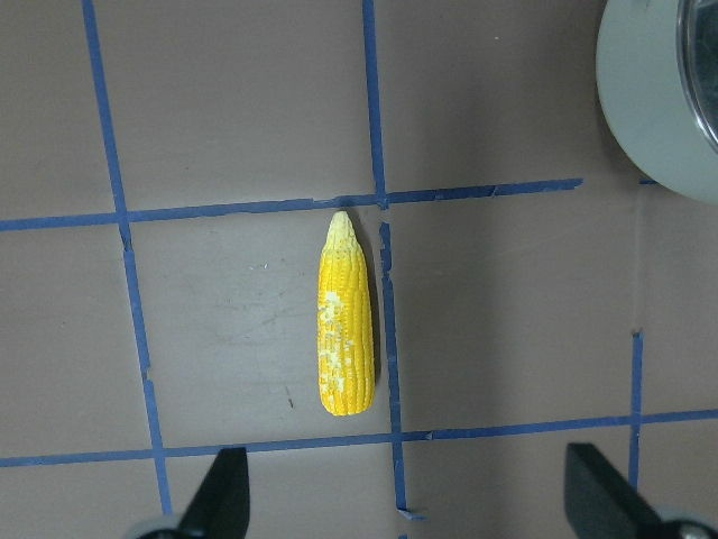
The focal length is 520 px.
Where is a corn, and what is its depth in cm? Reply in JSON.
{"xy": [344, 343], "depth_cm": 46.5}
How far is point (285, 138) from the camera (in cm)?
47.0
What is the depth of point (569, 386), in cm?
51.8
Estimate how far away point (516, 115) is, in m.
0.466
